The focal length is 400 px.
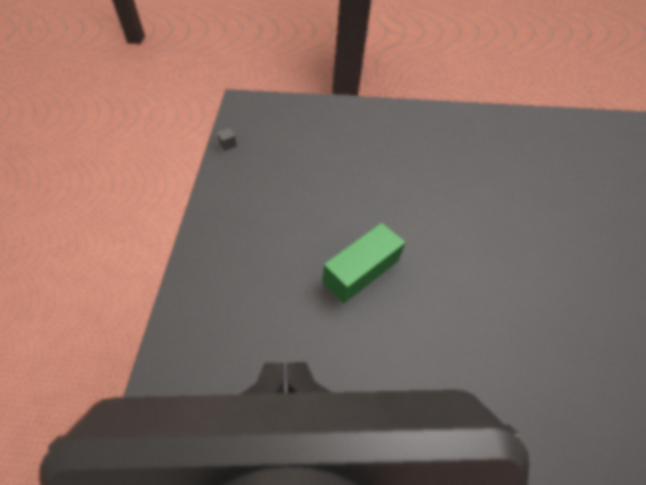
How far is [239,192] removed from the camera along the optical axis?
575 millimetres

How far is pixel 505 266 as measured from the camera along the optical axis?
1.711 feet

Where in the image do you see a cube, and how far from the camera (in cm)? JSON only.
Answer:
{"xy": [227, 139], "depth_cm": 61.0}

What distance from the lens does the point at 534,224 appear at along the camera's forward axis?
56.5 centimetres

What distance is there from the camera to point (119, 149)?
78.15 inches

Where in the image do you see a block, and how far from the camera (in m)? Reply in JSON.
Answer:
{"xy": [362, 262], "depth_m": 0.464}

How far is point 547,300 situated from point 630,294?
0.100 meters

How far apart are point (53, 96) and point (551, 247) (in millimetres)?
2616

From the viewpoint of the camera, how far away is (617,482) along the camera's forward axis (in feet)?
1.260

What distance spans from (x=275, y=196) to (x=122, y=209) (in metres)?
1.457

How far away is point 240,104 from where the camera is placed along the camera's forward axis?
2.280 feet

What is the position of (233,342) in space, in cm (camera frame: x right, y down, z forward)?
(-10.2, 11.3, 44.0)

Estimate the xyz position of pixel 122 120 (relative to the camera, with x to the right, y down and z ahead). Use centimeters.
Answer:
(-108.4, -65.1, 211.7)

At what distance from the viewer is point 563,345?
0.462 meters

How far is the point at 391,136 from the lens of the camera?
661 mm

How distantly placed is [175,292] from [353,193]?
279mm
